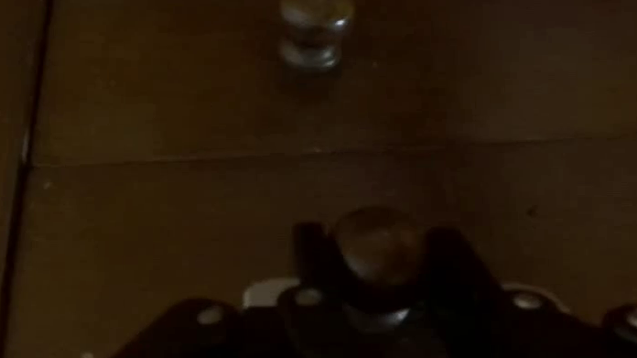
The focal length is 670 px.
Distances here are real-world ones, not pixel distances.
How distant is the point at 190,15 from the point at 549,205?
0.141 metres

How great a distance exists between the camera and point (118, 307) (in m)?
0.170

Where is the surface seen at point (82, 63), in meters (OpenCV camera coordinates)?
(-0.082, -0.040, 0.225)

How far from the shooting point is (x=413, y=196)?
0.208 m

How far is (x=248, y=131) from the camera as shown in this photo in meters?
0.215

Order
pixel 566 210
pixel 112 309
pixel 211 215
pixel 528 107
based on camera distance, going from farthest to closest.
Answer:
pixel 528 107
pixel 566 210
pixel 211 215
pixel 112 309

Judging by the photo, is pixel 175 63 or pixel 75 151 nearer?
pixel 75 151

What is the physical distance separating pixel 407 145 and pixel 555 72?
0.228 ft

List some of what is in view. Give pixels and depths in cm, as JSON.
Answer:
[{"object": "top drawer", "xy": [149, 230], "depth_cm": 18.6}]

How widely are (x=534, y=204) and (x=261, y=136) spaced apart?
0.282 ft

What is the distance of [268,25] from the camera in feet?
0.819

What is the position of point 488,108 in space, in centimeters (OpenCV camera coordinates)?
(5.7, -2.4, 23.6)

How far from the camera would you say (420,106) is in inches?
9.17

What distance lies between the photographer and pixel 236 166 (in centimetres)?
20.5

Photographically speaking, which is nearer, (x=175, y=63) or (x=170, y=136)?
(x=170, y=136)

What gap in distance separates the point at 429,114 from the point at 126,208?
0.346 feet

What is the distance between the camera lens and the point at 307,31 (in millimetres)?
228

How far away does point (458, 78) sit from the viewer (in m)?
0.245
